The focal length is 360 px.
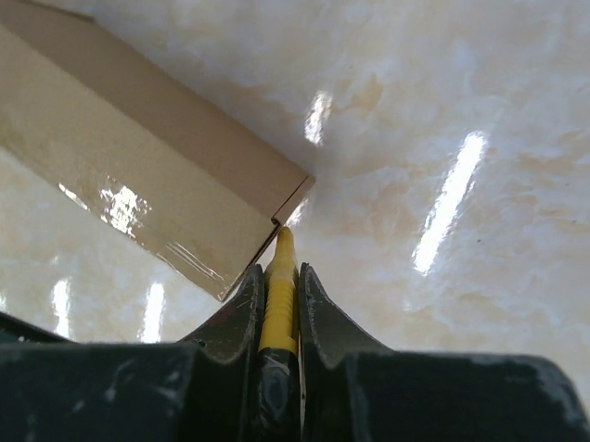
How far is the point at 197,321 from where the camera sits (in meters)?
0.295

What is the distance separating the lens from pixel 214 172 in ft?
0.508

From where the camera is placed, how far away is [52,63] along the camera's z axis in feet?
0.494

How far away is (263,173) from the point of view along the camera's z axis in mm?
187

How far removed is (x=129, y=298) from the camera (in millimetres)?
303

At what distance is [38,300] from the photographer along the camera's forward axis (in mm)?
329

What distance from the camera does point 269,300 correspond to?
111mm

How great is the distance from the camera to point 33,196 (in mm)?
291

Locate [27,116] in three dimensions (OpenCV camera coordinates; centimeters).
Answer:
(-11.8, -4.6, 15.8)

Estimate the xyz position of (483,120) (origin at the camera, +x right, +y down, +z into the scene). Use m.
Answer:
(0.107, -0.057, 0.204)

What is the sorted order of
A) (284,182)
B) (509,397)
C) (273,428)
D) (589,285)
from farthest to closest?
1. (589,285)
2. (284,182)
3. (273,428)
4. (509,397)

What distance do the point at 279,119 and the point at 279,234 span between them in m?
0.094

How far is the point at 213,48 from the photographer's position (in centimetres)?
22.4

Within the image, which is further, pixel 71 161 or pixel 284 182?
pixel 284 182

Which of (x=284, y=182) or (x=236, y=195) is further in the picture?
(x=284, y=182)

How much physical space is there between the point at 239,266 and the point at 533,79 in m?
0.183

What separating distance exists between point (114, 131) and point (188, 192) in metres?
0.040

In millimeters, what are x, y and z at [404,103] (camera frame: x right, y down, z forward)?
(63, -68, 210)

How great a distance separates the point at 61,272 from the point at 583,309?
0.392 meters

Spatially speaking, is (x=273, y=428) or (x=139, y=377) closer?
(x=139, y=377)

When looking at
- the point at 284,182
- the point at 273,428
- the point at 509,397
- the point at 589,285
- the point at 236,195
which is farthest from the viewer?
the point at 589,285

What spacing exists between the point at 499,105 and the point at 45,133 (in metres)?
0.228

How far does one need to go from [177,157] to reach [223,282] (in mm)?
58
